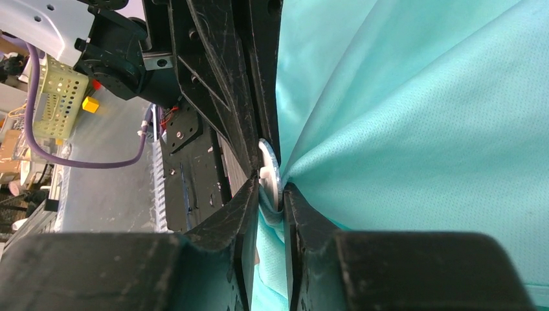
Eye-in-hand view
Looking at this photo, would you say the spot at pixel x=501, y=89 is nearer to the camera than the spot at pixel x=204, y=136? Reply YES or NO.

YES

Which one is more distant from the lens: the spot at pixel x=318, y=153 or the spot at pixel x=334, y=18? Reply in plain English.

The spot at pixel x=334, y=18 is the farther one.

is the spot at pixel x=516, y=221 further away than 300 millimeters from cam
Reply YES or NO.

NO

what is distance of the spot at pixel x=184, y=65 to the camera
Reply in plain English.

Close to 158 millimeters.

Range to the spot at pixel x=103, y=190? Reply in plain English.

It's about 528 millimeters away.

